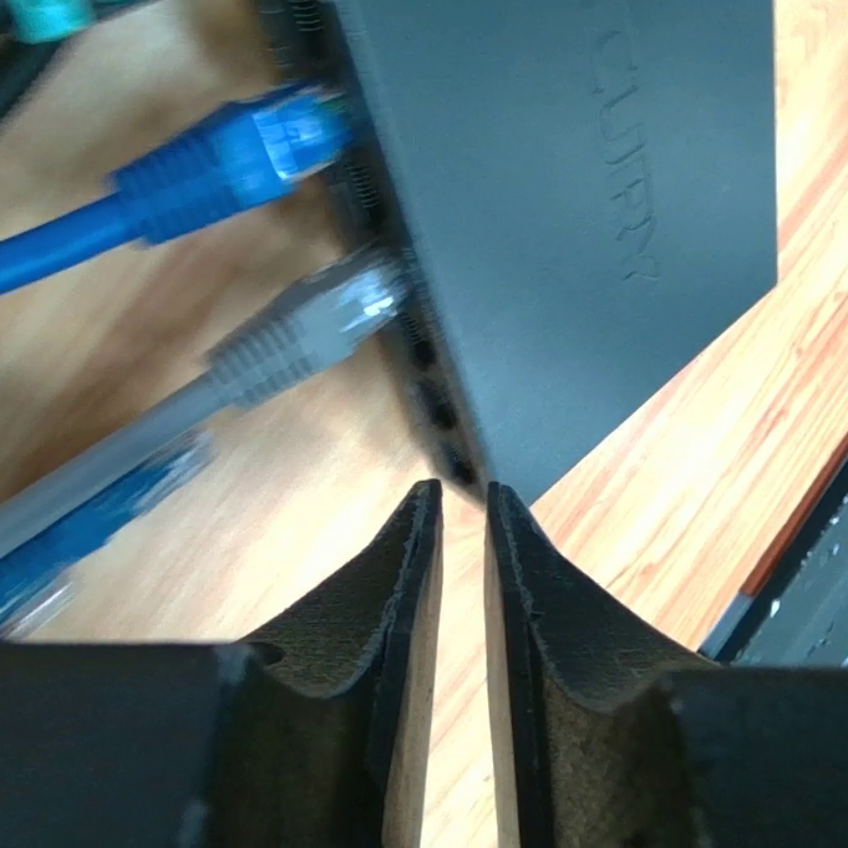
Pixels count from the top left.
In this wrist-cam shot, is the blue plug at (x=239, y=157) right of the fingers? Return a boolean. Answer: false
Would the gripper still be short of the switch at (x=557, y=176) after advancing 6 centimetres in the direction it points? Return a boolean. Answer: false
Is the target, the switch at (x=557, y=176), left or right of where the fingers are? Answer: right
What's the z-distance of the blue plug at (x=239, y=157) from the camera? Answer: 10.9 centimetres
